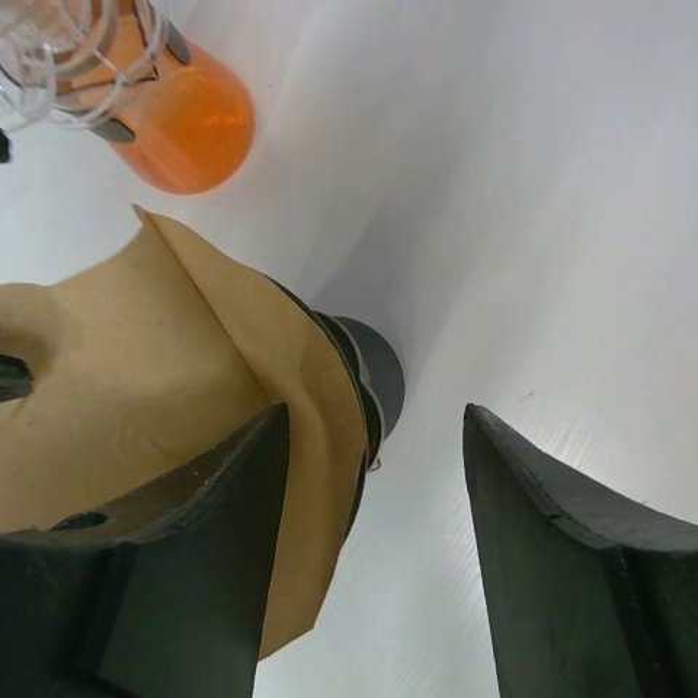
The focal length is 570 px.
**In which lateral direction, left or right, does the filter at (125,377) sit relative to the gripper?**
left

